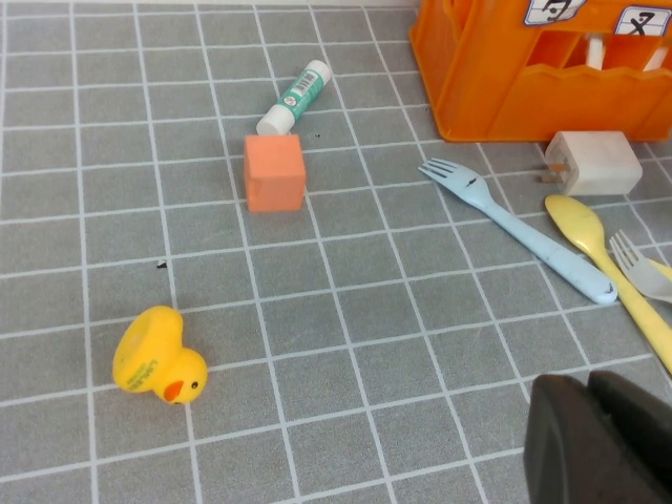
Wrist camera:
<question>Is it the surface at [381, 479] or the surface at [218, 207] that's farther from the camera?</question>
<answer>surface at [218, 207]</answer>
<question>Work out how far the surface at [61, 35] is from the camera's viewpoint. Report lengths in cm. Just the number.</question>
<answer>50.7</answer>
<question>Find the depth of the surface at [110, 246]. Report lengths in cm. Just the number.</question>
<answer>40.2</answer>
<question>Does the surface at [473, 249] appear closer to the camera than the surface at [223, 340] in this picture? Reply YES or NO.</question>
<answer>NO</answer>
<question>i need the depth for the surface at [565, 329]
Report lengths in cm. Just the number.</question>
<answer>41.6</answer>
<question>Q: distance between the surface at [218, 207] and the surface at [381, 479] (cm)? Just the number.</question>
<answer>20.6</answer>
